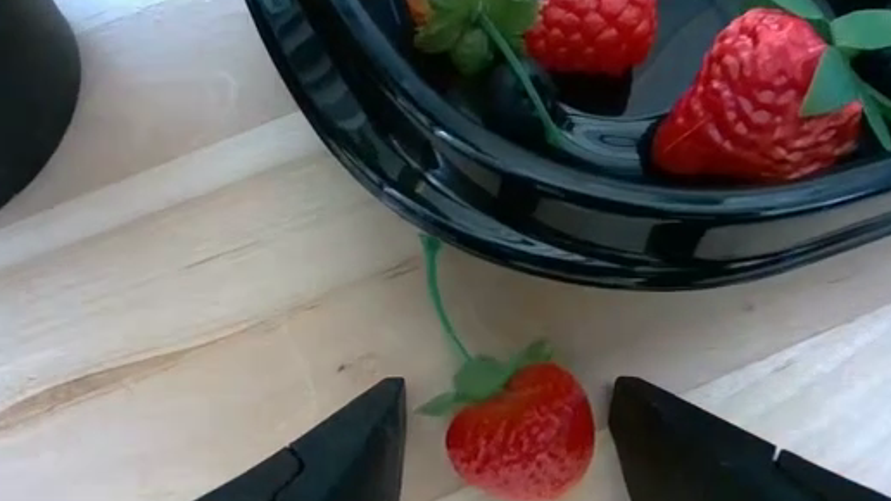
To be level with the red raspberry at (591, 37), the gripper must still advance 1.2 in.
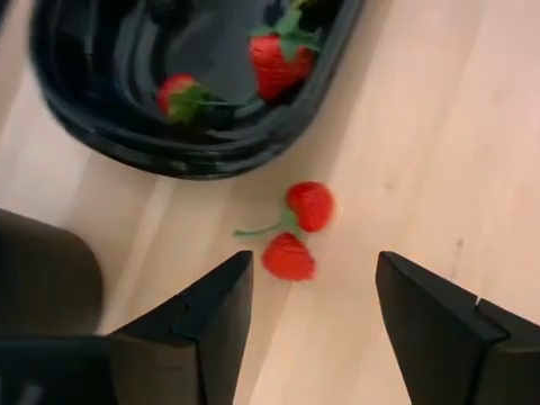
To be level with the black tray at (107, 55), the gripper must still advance 5.1 in.
